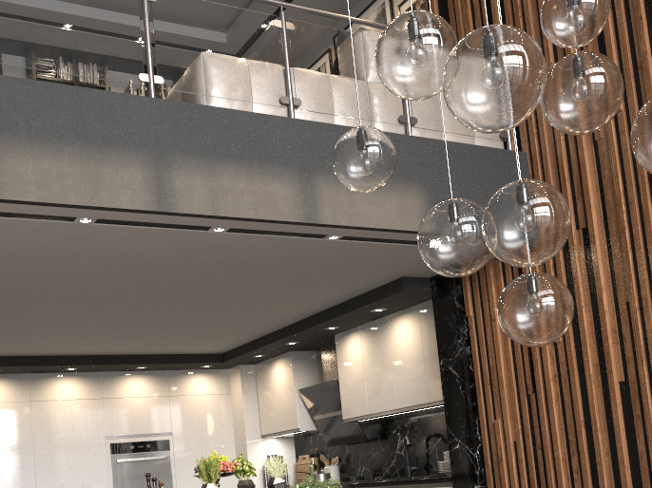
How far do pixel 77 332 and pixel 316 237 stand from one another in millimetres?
2957

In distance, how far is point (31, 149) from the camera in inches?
158

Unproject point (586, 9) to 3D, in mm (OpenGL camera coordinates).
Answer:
(632, 558, -2183)

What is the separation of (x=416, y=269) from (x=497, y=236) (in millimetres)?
3734

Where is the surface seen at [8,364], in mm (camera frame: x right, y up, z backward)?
(-3008, -1119, -7711)

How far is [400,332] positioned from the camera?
6.93 m

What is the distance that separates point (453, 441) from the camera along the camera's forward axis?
5.95 meters

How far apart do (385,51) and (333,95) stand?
290cm

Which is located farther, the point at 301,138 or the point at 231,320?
the point at 231,320

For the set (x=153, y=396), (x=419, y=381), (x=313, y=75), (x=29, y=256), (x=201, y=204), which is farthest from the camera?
(x=153, y=396)

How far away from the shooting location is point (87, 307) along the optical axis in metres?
6.12

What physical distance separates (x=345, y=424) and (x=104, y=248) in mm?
3898

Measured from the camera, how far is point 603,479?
16.2ft

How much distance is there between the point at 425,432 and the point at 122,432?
3315 mm

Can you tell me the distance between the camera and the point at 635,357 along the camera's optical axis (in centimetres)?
487

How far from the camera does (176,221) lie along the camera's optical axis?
14.5 ft

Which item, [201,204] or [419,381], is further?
[419,381]

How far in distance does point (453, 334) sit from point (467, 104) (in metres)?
4.22

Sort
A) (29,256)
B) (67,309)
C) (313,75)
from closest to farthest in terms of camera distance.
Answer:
(29,256)
(313,75)
(67,309)

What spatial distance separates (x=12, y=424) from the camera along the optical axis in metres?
7.99

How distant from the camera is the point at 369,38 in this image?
5.41m

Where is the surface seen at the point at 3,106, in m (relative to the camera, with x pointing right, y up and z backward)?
(-1.50, 0.63, -3.99)

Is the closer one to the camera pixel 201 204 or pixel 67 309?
pixel 201 204
